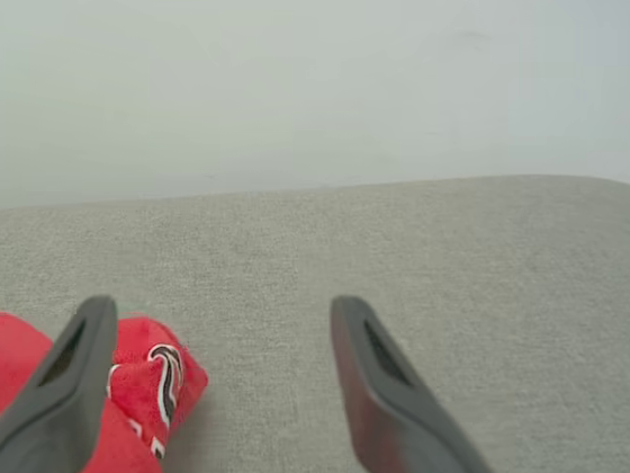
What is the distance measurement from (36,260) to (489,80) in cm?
46.9

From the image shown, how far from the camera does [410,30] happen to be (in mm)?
560

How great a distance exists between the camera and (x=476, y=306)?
32.6 cm

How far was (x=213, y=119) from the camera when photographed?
0.571m

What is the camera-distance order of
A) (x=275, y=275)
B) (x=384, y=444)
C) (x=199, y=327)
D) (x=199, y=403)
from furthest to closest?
(x=275, y=275) > (x=199, y=327) > (x=199, y=403) > (x=384, y=444)

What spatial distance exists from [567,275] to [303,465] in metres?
0.214

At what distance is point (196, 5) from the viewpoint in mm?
512

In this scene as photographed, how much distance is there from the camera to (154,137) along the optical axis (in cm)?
57.1

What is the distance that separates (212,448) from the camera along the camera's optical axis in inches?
9.18

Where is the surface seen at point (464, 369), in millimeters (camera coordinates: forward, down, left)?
(285, 67, -73)

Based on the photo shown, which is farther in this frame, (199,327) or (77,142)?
(77,142)

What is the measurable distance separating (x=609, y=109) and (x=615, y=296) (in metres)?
0.362

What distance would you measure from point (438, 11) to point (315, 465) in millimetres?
460

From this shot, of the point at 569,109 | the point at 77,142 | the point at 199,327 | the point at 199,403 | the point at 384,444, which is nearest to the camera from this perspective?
the point at 384,444

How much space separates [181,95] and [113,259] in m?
0.255

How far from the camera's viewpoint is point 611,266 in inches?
14.59

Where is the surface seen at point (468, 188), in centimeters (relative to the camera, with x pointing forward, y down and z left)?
(46.4, -3.7, -11.8)

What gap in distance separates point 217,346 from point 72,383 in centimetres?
21.0

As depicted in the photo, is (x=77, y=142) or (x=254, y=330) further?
(x=77, y=142)

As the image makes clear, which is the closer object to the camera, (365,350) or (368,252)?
(365,350)

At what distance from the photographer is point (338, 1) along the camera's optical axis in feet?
1.755

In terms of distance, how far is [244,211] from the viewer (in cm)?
42.2

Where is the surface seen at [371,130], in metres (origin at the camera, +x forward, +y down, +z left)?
(0.606, -0.110, -0.056)
